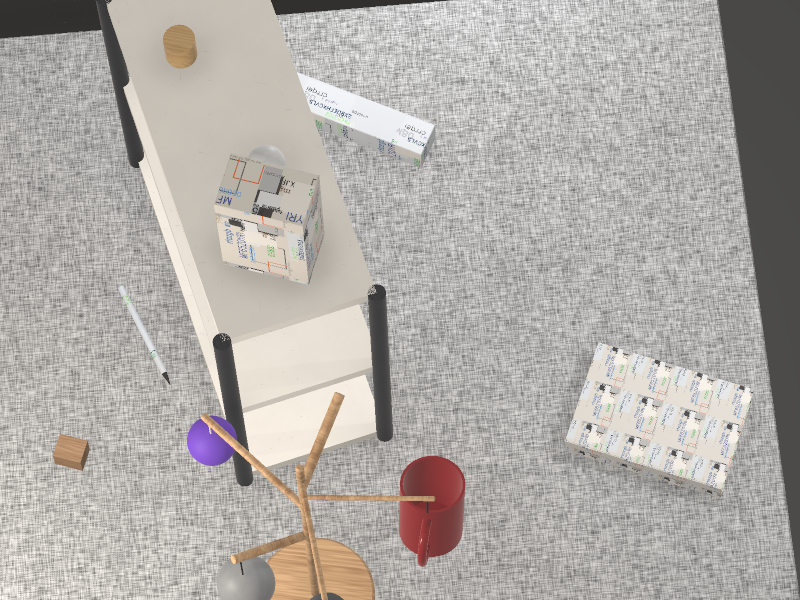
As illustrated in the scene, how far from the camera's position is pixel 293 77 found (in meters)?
3.932

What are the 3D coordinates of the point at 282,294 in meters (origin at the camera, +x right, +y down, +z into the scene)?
(-0.128, -0.006, 3.830)

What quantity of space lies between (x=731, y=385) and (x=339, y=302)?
0.616 m

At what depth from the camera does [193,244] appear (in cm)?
385.5

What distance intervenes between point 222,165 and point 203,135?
0.141ft

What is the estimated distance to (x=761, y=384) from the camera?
4.252 meters

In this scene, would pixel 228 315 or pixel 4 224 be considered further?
pixel 4 224

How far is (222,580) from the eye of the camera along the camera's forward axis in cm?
396.0

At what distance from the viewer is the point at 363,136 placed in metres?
4.357

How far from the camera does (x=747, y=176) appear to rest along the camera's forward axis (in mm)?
5075

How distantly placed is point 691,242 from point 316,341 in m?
0.553

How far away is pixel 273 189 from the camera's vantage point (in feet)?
12.160

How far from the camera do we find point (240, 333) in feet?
12.511

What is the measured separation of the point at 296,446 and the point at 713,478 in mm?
501

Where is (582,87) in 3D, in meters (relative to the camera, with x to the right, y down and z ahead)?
(0.230, -0.267, 4.410)

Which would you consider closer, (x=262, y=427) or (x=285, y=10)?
(x=262, y=427)
